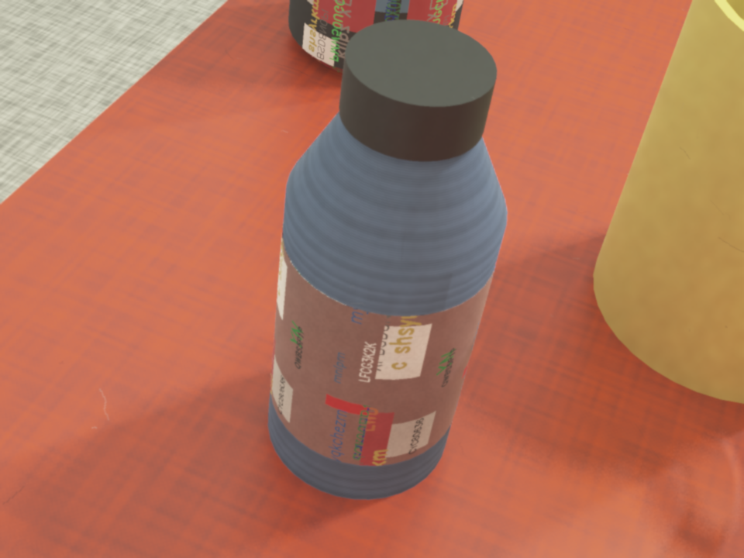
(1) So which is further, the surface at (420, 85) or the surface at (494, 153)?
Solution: My answer is the surface at (494, 153).
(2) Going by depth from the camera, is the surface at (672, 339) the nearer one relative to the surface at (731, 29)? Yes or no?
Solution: No
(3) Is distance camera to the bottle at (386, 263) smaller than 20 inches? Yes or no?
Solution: Yes
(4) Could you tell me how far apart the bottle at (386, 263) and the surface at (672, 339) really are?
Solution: Approximately 4.9 inches.
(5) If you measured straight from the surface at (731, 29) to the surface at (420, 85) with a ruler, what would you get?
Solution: Around 3.7 inches, point to point.
